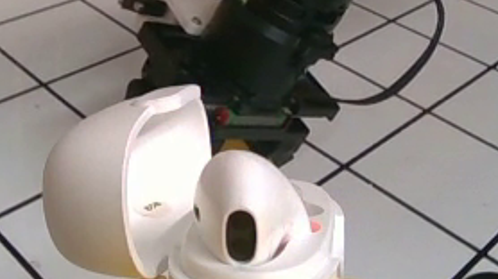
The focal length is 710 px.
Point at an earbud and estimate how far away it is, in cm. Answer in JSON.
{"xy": [251, 213], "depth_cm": 8.1}
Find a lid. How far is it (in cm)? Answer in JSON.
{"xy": [119, 177], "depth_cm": 8.0}
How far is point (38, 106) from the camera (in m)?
0.49
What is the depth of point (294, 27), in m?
0.33
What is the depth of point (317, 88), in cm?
39.8
